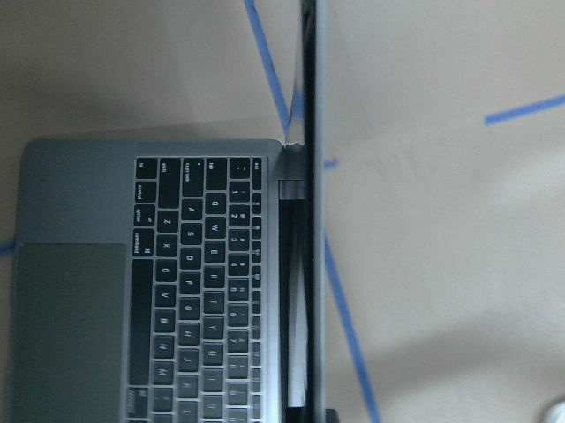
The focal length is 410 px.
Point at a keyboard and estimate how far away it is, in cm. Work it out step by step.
Pixel: (195, 370)
Endpoints: (131, 289), (261, 290)
Span in the image = sqrt((261 - 131)^2 + (290 - 289)^2) = 130 px
Real span ≈ 9.9 cm
Depth = focal length * real span / span in the image = 410 * 9.9 / 130 = 31.2 cm
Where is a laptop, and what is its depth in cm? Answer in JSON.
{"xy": [168, 293], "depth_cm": 31.0}
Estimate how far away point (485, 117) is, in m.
0.425
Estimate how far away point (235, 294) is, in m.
0.310
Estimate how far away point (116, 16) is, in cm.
36.2
